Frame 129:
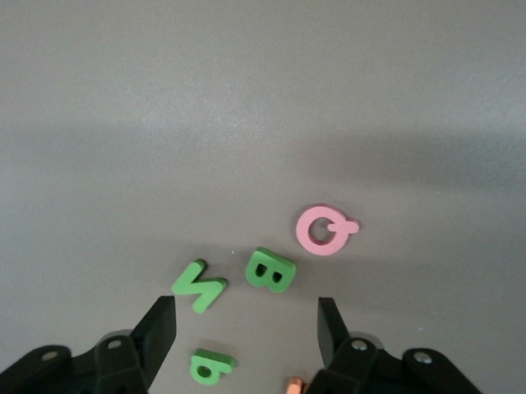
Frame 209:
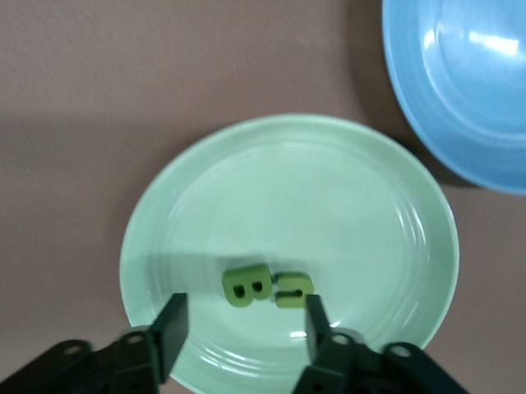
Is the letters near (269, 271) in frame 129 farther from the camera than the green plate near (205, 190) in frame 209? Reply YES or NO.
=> YES
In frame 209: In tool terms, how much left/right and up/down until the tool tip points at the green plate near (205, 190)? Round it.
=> left 2 centimetres / up 7 centimetres
